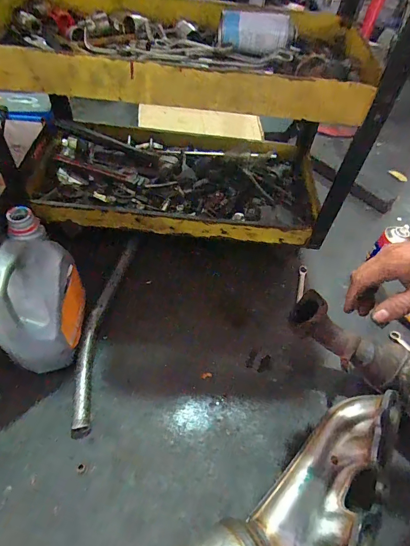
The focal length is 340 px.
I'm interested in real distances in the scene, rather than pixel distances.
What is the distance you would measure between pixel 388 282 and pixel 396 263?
0.024 m

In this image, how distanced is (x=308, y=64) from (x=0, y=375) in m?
0.813

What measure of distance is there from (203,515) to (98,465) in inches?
7.52

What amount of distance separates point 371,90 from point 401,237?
340 millimetres

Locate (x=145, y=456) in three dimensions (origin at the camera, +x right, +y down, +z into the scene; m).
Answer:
(-0.105, 0.322, 0.580)

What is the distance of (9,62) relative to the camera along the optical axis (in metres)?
0.525

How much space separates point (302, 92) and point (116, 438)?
0.654 m

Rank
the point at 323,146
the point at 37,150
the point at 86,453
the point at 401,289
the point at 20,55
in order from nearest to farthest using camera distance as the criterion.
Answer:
the point at 401,289
the point at 20,55
the point at 86,453
the point at 37,150
the point at 323,146

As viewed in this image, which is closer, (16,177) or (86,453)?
(86,453)

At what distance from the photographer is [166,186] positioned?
34.11 inches

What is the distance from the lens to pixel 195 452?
59.7cm

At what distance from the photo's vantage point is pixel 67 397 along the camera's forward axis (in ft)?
2.019

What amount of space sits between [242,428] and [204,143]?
2.598 ft

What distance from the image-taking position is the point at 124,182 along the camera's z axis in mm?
872

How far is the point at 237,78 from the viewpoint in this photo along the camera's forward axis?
0.523 m

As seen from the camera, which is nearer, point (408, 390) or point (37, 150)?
point (408, 390)

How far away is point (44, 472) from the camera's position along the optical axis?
541 millimetres

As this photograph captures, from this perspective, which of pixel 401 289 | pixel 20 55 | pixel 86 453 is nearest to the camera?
pixel 401 289

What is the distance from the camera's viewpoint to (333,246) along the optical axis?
1231 millimetres

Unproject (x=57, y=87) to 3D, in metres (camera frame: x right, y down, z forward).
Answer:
(-0.238, -0.298, 0.549)

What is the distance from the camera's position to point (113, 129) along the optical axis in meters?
1.021

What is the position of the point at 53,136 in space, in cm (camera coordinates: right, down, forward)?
(-41.2, -36.8, 91.9)

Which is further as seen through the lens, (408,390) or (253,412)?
(253,412)
